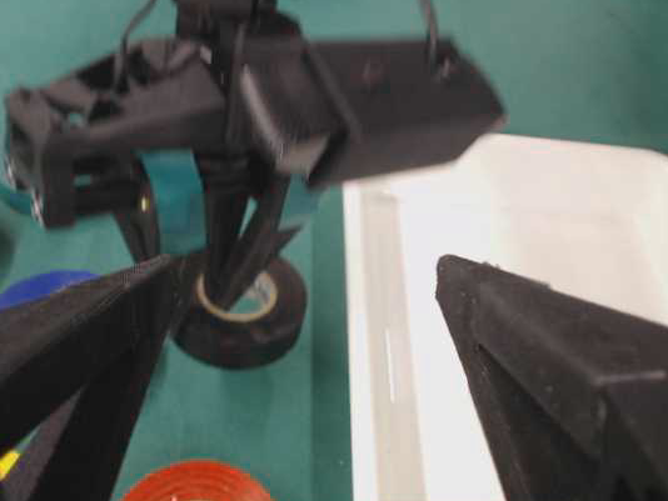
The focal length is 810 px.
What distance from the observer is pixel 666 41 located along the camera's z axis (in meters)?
0.673

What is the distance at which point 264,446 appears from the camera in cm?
37.7

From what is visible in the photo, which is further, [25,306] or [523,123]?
[523,123]

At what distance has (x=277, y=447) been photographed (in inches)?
14.88

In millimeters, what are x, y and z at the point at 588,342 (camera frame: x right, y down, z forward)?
(30, 11, 98)

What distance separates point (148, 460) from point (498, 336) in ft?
0.915

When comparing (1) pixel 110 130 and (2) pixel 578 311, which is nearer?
(2) pixel 578 311

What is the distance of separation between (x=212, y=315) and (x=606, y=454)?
0.280 meters

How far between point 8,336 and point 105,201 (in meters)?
0.184

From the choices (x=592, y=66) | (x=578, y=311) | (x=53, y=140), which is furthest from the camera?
(x=592, y=66)

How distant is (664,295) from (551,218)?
8.1cm

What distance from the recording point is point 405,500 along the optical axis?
0.370 meters

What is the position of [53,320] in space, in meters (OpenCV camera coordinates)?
(-0.037, 0.009, 0.108)

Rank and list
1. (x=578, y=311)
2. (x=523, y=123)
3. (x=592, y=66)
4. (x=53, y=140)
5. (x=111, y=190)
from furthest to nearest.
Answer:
(x=592, y=66)
(x=523, y=123)
(x=111, y=190)
(x=53, y=140)
(x=578, y=311)

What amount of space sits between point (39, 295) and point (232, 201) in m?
0.148

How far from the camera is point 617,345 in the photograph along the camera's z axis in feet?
0.316

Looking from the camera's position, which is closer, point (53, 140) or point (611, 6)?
point (53, 140)

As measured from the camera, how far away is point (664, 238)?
1.631ft

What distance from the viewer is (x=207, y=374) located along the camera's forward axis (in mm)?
398

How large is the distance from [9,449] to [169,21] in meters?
0.536

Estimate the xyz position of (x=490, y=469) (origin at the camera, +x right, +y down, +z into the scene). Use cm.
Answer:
(7.4, 10.4, 38.7)

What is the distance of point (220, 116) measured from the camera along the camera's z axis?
269 millimetres

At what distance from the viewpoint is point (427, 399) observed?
16.04 inches
